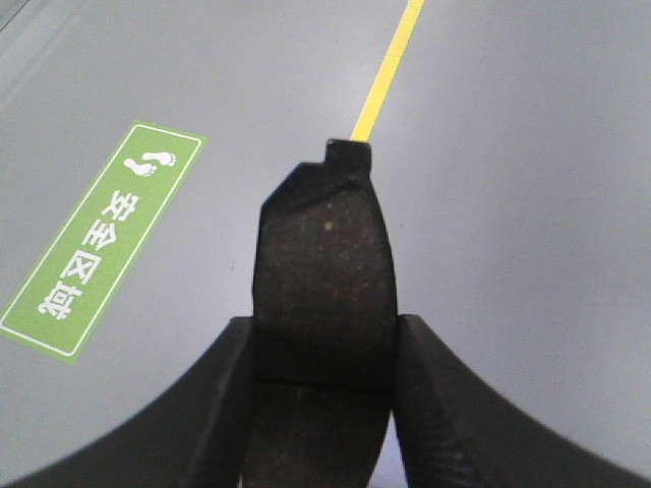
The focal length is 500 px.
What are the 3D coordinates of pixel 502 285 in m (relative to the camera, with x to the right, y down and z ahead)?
(0.424, 0.141, 1.205)

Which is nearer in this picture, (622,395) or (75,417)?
(622,395)

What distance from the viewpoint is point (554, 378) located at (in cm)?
109.1

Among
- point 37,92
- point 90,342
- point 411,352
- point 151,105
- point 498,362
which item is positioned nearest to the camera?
point 411,352

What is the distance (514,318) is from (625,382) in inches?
9.83

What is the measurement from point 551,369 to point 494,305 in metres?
0.178

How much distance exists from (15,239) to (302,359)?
1556 millimetres

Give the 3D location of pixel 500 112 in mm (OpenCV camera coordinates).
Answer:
(507, -330, 1462)

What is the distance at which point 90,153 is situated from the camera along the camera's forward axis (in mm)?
1555

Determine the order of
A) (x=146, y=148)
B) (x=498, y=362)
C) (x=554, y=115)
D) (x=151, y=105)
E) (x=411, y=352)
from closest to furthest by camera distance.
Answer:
(x=411, y=352) < (x=146, y=148) < (x=498, y=362) < (x=554, y=115) < (x=151, y=105)

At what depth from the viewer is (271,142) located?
1.478 m

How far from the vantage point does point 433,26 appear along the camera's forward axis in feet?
5.456

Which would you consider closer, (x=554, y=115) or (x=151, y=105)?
(x=554, y=115)

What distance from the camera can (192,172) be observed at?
1.457m

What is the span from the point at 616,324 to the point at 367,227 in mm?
1221

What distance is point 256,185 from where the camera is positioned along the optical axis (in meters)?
1.407

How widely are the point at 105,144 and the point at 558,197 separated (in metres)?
1.317

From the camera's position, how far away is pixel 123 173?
1.089m

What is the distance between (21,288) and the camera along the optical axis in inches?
46.28

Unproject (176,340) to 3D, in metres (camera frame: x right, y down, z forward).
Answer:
(-0.357, 0.274, 1.215)

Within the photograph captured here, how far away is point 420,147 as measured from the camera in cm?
143.0

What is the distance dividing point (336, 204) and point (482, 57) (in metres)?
1.616

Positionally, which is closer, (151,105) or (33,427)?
(33,427)
